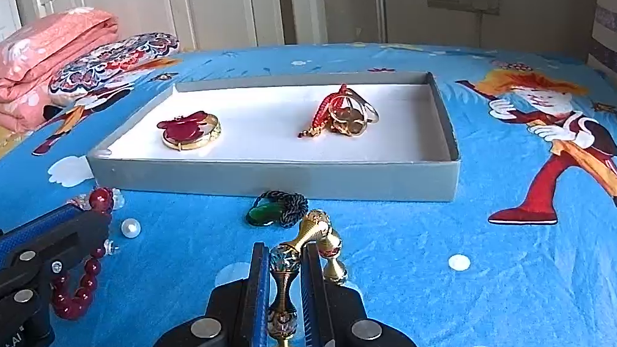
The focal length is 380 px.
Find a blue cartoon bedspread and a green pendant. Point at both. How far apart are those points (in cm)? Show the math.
Blue cartoon bedspread: at (580, 252), depth ≈ 17.3 cm
Green pendant: at (267, 213), depth ≈ 24.4 cm
Offset across the image ≈ 19.3 cm
Depth offset = 24.4 - 17.3 = 7.1 cm
Straight-line distance = sqrt(offset across the image^2 + depth offset^2) = sqrt(19.3^2 + 7.1^2) = 20.6 cm
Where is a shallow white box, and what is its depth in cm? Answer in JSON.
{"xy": [352, 166], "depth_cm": 23.5}
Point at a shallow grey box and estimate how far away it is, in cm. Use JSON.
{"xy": [400, 180], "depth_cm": 23.4}
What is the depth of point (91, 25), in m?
1.18
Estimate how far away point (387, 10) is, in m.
0.85
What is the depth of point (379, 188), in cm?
24.1
